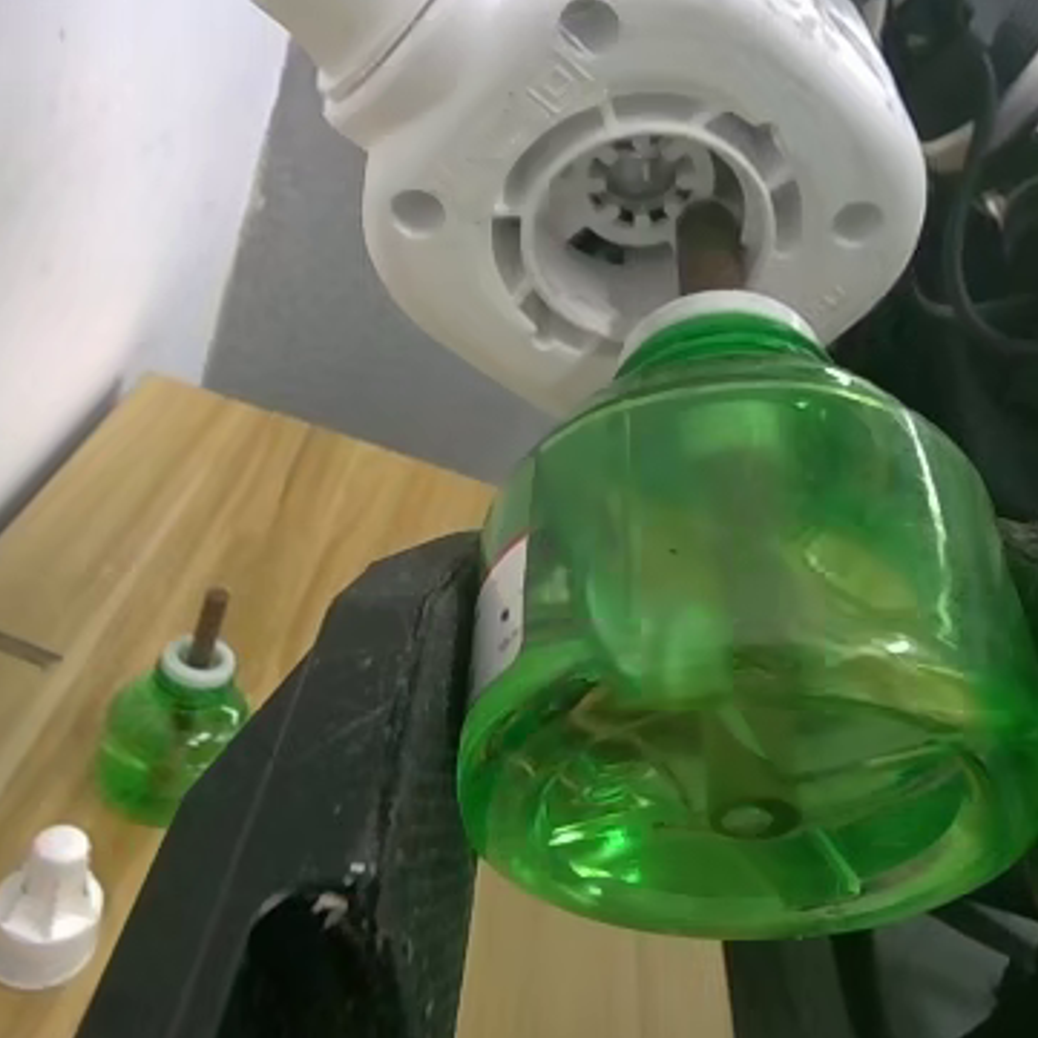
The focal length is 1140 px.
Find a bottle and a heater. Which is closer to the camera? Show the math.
Bottle: at (731, 651), depth ≈ 6.6 cm
Heater: at (611, 104), depth ≈ 11.0 cm
Depths: 6.6 < 11.0
Closer to the camera: bottle
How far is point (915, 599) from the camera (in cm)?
7.2
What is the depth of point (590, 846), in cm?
8.1
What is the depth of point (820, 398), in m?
0.080
